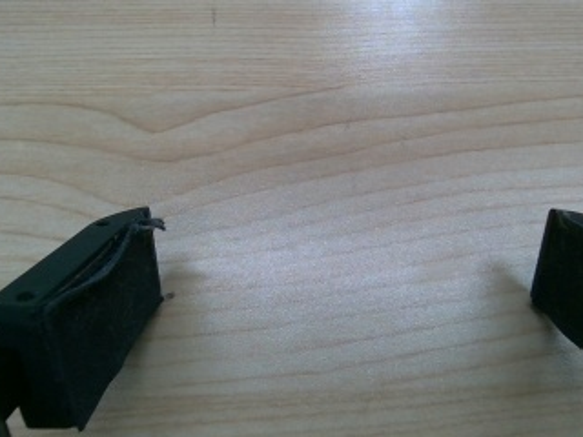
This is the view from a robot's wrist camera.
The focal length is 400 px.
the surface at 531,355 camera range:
9 centimeters
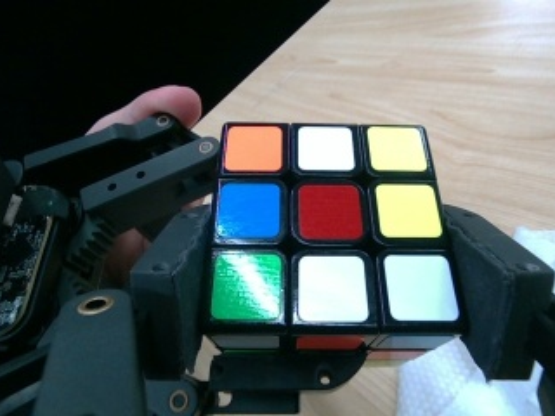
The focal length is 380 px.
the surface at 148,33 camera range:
85 centimeters
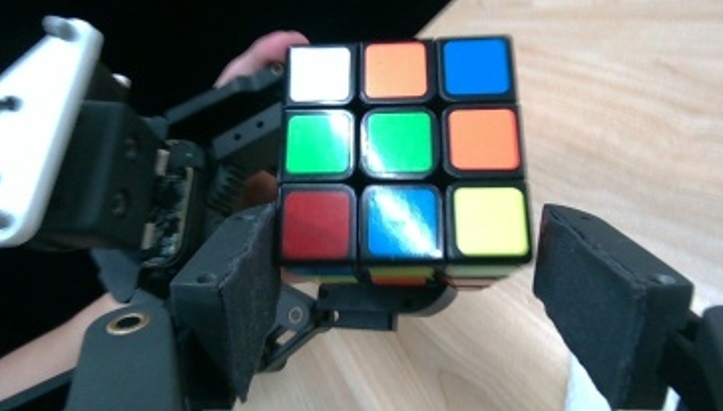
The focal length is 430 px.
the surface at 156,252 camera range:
15 centimeters
